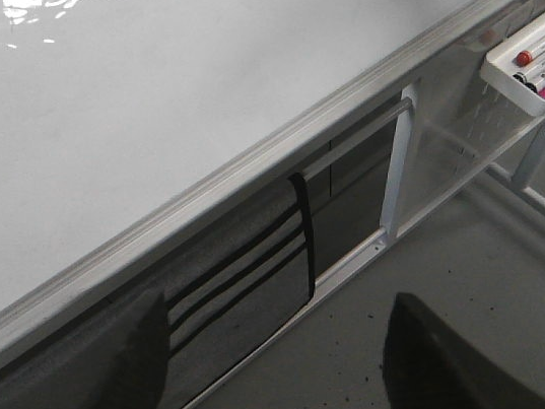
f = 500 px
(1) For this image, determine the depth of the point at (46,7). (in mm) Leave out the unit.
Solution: 241
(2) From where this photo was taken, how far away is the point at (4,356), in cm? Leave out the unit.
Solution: 28.2
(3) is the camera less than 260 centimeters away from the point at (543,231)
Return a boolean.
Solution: True
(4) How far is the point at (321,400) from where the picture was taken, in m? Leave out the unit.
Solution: 1.015
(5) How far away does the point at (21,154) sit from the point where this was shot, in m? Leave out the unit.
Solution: 0.254
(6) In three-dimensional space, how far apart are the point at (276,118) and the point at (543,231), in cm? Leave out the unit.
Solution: 105.6
